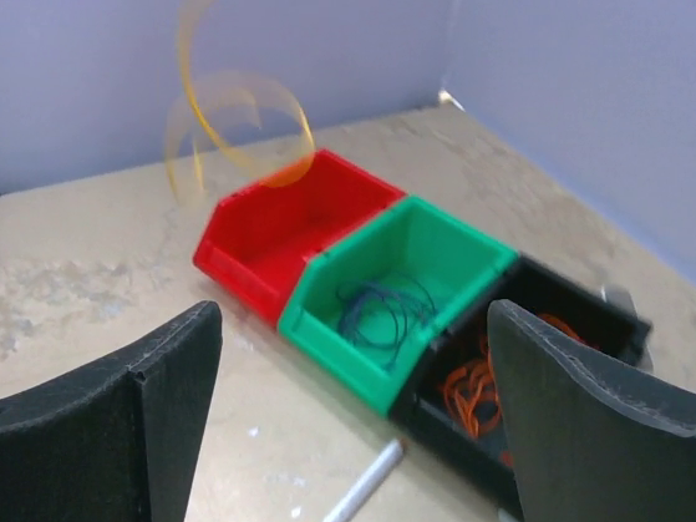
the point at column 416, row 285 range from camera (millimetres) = 544
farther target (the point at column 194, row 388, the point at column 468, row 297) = point at column 468, row 297
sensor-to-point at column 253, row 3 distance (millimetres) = 675
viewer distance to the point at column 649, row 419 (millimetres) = 68
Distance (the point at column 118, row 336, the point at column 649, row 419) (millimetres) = 487
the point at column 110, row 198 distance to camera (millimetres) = 636
